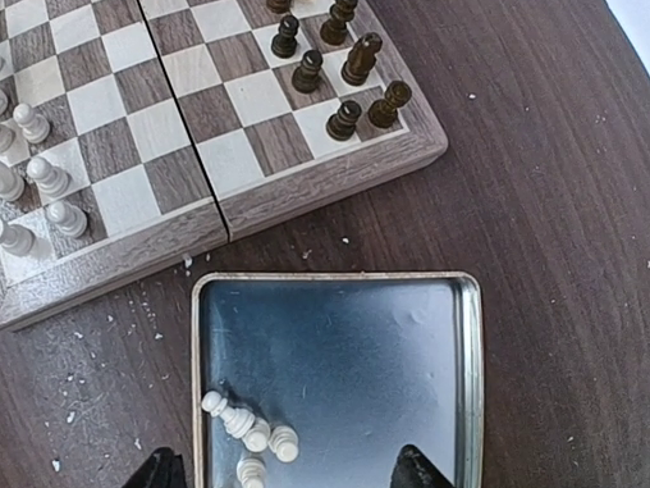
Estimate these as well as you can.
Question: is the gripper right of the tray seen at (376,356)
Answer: Nope

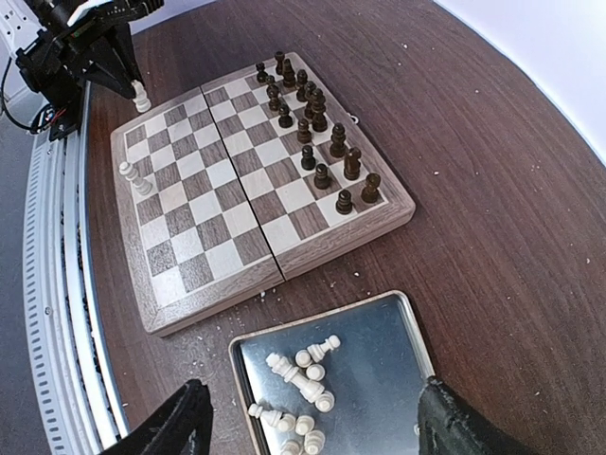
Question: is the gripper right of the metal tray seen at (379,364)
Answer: Nope

